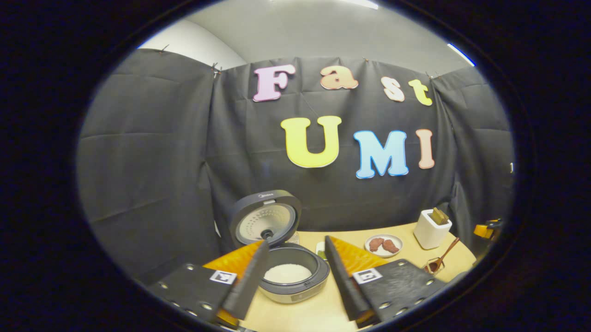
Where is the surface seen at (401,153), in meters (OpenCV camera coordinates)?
(0.720, -0.124, 0.812)

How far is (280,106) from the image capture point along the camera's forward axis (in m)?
0.84

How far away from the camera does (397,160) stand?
2.688ft

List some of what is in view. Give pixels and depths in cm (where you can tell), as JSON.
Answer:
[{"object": "rice cooker", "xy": [292, 276], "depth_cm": 39.8}, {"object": "spoon", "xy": [450, 247]}]

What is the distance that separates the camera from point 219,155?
35.00 inches

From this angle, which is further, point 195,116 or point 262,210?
point 195,116

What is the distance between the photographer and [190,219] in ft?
2.24

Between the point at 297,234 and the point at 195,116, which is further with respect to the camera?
the point at 195,116

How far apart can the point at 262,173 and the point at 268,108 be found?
0.47 m

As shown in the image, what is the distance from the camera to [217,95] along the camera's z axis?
838mm

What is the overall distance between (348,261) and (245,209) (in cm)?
31.6

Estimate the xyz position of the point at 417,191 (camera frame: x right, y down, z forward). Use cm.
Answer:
(92.5, 18.5, 82.8)

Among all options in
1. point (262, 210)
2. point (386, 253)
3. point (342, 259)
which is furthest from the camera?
point (386, 253)

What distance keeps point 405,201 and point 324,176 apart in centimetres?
67.0

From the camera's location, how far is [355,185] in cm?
86.1

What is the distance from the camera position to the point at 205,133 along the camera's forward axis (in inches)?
34.58

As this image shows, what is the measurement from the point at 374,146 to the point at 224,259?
953mm

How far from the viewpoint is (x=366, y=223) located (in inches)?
34.71
